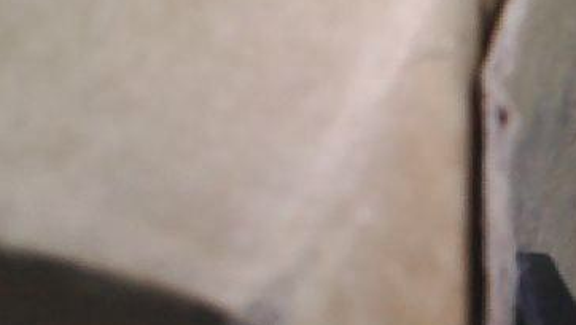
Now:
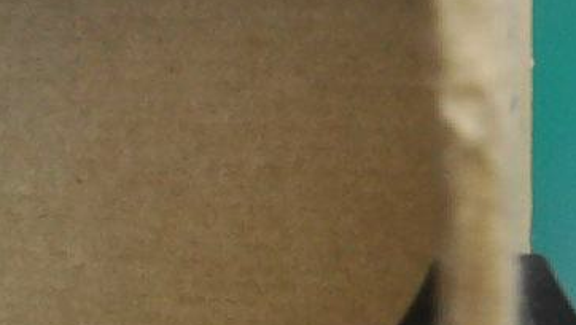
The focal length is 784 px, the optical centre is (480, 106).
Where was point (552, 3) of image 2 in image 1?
out of view
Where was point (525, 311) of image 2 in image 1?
on the gripper
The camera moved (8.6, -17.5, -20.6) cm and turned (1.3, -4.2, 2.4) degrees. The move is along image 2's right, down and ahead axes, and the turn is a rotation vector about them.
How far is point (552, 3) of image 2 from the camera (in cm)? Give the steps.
Match in image 1: out of view, so can't triangulate
Depth ≈ 64.7 cm
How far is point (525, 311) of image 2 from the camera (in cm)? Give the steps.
Match in image 1: it moves with the camera, so can't triangulate
Depth ≈ 9.9 cm
